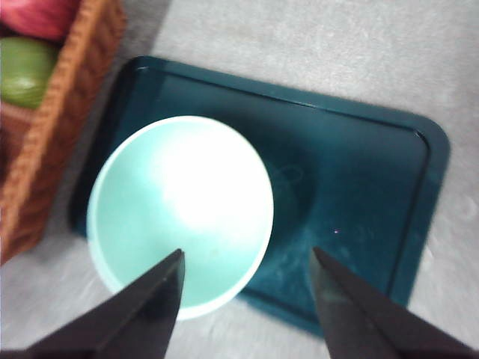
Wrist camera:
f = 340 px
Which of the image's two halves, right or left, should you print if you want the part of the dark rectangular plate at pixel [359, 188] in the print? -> right
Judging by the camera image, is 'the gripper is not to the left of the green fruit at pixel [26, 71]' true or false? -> true
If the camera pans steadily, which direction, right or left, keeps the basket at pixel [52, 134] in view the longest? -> left
